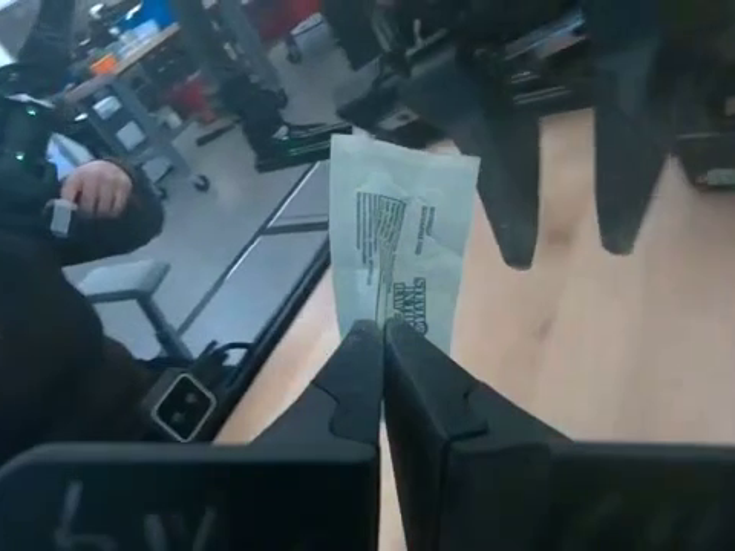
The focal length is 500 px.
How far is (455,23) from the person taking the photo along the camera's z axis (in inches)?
7.48

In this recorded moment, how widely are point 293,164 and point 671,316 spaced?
60.1 cm

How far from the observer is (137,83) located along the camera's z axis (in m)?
3.706

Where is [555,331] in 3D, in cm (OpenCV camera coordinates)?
(12.3, 3.7, 33.8)

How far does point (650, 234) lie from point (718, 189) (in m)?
0.059

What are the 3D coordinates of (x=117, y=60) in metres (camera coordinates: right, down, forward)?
(-1.873, -1.611, 3.516)

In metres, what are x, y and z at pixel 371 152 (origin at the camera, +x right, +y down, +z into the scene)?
(0.001, -0.029, 0.116)

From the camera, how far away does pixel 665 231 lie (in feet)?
1.183

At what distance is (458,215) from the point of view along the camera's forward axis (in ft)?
0.396

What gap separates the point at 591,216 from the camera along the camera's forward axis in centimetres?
40.5

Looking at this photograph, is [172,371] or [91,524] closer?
[91,524]

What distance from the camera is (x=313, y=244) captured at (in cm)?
243.7

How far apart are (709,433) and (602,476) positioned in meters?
0.272

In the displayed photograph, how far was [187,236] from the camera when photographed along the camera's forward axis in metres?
3.315

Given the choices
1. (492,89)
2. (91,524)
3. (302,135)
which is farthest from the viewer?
(302,135)

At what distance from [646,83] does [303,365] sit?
13.12 inches

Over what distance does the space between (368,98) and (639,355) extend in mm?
216

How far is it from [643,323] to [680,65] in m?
0.196

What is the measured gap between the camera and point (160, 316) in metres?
1.100

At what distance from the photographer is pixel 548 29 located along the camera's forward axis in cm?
18.2

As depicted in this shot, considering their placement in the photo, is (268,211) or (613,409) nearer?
(613,409)

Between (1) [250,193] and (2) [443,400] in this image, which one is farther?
(1) [250,193]

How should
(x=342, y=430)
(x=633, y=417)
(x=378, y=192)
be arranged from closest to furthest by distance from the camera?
(x=342, y=430) < (x=378, y=192) < (x=633, y=417)
